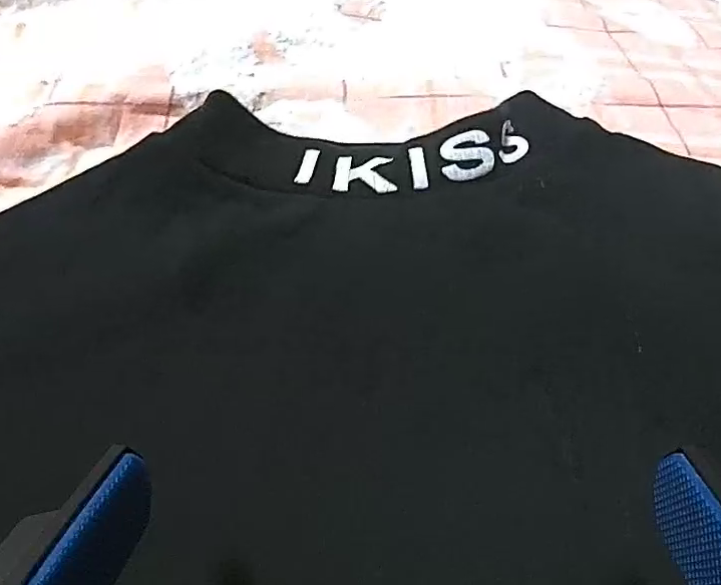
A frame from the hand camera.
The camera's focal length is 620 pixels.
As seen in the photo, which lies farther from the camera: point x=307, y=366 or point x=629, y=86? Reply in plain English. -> It's point x=629, y=86.
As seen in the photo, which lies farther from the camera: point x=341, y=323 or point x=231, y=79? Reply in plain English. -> It's point x=231, y=79.
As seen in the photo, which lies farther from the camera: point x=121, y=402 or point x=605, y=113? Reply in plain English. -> It's point x=605, y=113.
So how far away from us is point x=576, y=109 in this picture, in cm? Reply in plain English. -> It's about 27.2 cm away.
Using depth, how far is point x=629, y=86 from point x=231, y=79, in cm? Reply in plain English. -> 20.1 cm or so.
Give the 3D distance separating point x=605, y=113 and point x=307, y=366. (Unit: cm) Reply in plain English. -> ~19.6 cm
